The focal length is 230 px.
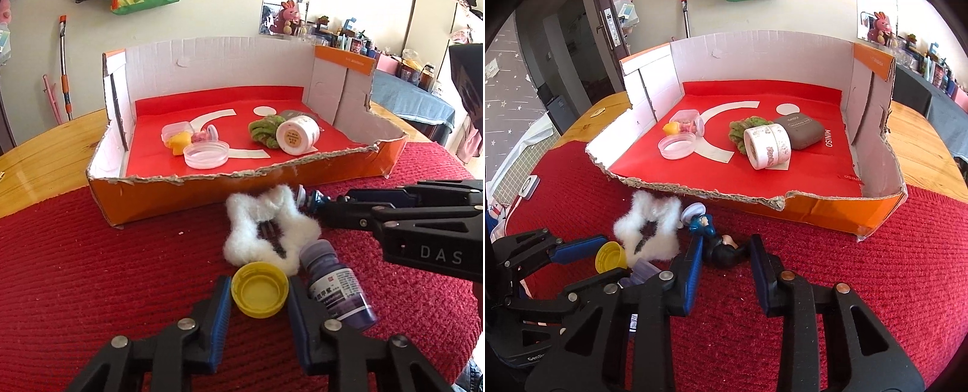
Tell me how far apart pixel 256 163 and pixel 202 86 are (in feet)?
0.57

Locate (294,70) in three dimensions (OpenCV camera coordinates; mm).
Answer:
(77, -200, 312)

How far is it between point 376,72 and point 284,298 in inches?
46.61

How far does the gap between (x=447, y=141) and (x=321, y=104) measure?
5.431 feet

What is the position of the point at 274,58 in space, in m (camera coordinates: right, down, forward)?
(0.044, -0.209, 0.295)

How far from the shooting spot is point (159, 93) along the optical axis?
281 millimetres

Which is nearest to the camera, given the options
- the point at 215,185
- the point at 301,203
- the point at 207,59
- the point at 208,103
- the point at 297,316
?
the point at 297,316

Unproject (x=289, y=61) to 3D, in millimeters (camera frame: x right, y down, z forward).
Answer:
(67, -210, 301)

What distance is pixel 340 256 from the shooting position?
141mm

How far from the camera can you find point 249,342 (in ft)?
0.33

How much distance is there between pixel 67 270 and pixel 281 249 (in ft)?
0.49

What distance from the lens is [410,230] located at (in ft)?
0.24

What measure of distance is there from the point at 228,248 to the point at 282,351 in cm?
6.5

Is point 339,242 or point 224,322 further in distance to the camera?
point 339,242

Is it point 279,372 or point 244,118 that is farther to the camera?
point 244,118

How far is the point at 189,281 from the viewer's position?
125 millimetres

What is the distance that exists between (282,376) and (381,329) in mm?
67

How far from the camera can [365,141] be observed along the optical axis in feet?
0.80

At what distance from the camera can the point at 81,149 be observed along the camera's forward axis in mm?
252

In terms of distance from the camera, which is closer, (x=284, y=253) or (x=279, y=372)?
(x=279, y=372)

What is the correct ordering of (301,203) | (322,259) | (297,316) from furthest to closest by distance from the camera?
1. (301,203)
2. (322,259)
3. (297,316)

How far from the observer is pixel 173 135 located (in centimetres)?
22.1

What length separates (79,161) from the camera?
0.23 meters
